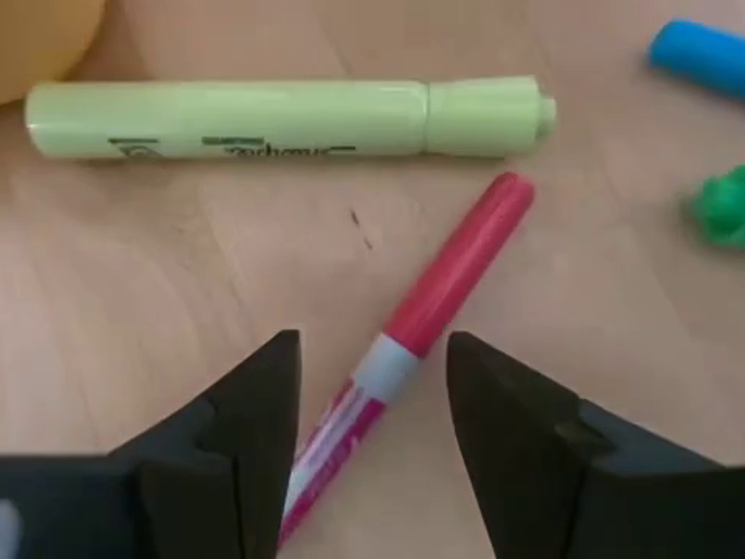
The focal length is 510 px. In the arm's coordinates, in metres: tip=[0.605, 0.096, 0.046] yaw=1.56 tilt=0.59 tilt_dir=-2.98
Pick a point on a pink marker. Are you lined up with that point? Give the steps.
Pink marker: pixel (432, 303)
Going straight down, the gripper lands at: (379, 366)
Gap right in the picture ≈ 0.012 m
Gap up in the picture ≈ 0.014 m
Picture right, in the arm's axes = (cos(yaw), sin(yaw)) = (cos(1.56), sin(1.56)) = (0.011, 1.000)
Picture up, in the arm's axes = (-sin(yaw), cos(yaw)) = (-1.000, 0.011)
Move = gap right * picture right + gap up * picture up = 0.012 * (0.011, 1.000) + 0.014 * (-1.000, 0.011) = (-0.014, 0.012) m
New position = tip + move = (0.605, 0.096) + (-0.014, 0.012) = (0.591, 0.108) m
Length of the move = sqrt((-0.014)^2 + 0.012^2) = 0.018 m
Lined up (within 0.02 m)? 0.018 < 0.02, so yes
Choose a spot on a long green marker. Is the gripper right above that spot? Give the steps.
Long green marker: pixel (474, 117)
Going straight down, the gripper lands at: (379, 366)
Gap right in the picture ≈ 0.021 m
Gap up in the picture ≈ 0.053 m
Picture right, in the arm's axes = (cos(yaw), sin(yaw)) = (cos(1.56), sin(1.56)) = (0.011, 1.000)
Picture up, in the arm's axes = (-sin(yaw), cos(yaw)) = (-1.000, 0.011)
Move = gap right * picture right + gap up * picture up = 0.021 * (0.011, 1.000) + 0.053 * (-1.000, 0.011) = (-0.053, 0.022) m
New position = tip + move = (0.605, 0.096) + (-0.053, 0.022) = (0.552, 0.118) m
Length of the move = sqrt((-0.053)^2 + 0.022^2) = 0.057 m
Lined up (within 0.02 m)? 0.057 >= 0.02, so no
